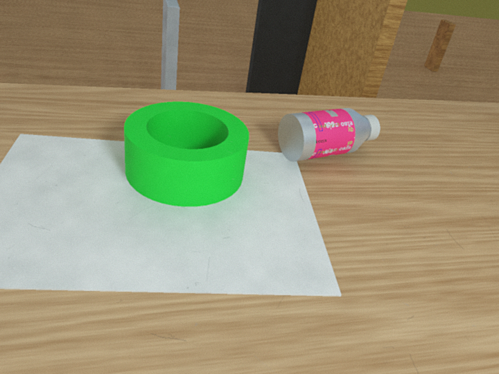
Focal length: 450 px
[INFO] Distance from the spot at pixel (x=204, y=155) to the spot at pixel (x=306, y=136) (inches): 4.9
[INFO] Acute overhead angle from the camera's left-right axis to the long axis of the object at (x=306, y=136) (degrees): 27
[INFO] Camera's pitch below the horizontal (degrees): 35
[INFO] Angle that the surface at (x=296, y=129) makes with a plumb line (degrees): 0
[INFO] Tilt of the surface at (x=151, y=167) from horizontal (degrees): 90
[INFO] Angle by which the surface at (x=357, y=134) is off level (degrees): 71
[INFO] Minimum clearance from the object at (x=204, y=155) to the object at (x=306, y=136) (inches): 2.3
